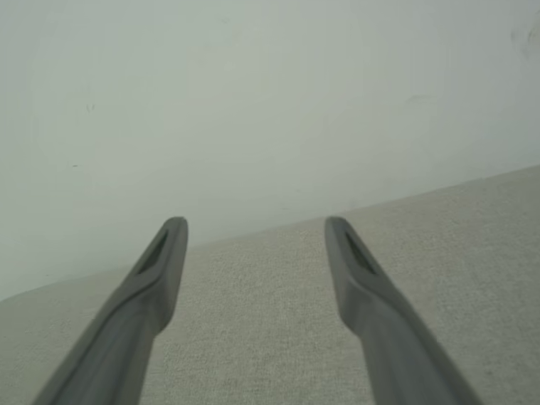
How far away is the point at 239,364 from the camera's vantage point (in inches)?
11.23

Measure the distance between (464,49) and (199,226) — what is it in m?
0.561

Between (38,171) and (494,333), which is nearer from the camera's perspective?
(494,333)

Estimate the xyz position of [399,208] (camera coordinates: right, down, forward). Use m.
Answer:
(0.156, 0.007, 0.427)

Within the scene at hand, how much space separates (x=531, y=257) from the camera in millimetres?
289

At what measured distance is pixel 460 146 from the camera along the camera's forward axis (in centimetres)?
59.8

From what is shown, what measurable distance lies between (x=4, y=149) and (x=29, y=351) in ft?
1.640

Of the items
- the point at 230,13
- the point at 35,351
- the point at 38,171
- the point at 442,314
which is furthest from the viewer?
the point at 38,171

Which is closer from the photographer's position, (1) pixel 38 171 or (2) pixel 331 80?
(2) pixel 331 80

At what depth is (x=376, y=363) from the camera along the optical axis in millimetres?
71

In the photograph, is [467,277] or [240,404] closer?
[240,404]

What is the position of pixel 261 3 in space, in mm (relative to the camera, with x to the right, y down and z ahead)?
(-13, -308, 536)

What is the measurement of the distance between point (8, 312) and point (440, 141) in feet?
2.595

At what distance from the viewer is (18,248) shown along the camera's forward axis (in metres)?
0.834

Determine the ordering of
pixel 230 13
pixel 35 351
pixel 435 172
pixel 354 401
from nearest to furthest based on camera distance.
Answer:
pixel 354 401
pixel 35 351
pixel 230 13
pixel 435 172

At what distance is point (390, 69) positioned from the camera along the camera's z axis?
557mm

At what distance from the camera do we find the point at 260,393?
0.254 metres

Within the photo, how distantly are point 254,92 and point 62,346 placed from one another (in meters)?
0.469

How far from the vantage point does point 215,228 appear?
730mm

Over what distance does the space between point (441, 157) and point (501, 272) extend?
368 mm

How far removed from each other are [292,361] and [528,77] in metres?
0.562

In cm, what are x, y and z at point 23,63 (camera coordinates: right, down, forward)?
(-46.3, -26.1, 62.0)

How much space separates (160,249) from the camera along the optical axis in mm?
93
